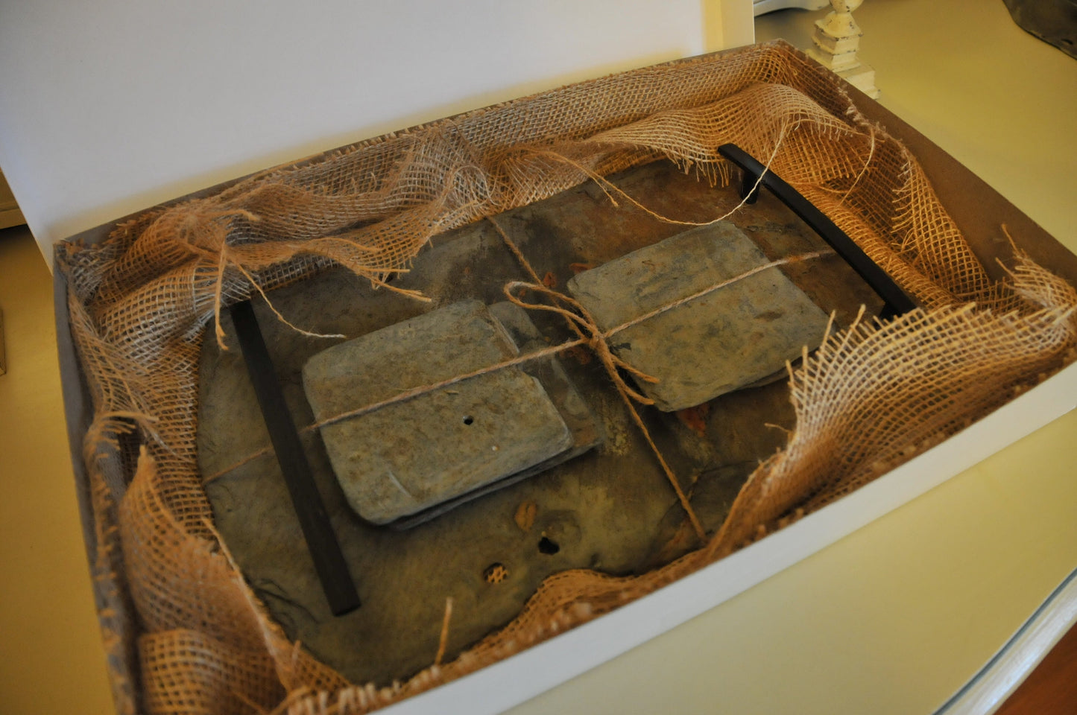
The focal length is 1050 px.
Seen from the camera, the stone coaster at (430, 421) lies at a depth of 42.6 centimetres.
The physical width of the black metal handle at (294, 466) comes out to 1.1 centimetres.
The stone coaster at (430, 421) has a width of 9.4 centimetres.
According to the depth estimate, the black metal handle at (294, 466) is 41.7 centimetres from the camera.
